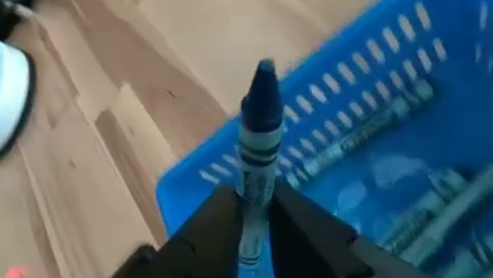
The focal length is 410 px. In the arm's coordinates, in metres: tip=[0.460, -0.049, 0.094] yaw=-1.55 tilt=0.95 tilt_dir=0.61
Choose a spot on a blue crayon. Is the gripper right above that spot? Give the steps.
Blue crayon: pixel (257, 136)
Spot straight below the gripper: (376, 236)
Gap right in the picture: about 0.017 m (as if seen from straight overhead; perspective puts the point's pixel left of the landing spot)
Gap up in the picture: about 0.006 m
Picture right, in the arm's axes = (cos(yaw), sin(yaw)) = (cos(-1.55), sin(-1.55)) = (0.021, -1.000)
Picture up, in the arm's axes = (-sin(yaw), cos(yaw)) = (1.000, 0.021)
Move = gap right * picture right + gap up * picture up = 0.017 * (0.021, -1.000) + 0.006 * (1.000, 0.021) = (0.006, -0.017) m
Target = tip + move = (0.460, -0.049) + (0.006, -0.017) = (0.466, -0.066) m
Length of the move = sqrt(0.006^2 + (-0.017)^2) = 0.018 m
Lined up (within 0.02 m)? 0.018 < 0.02, so yes
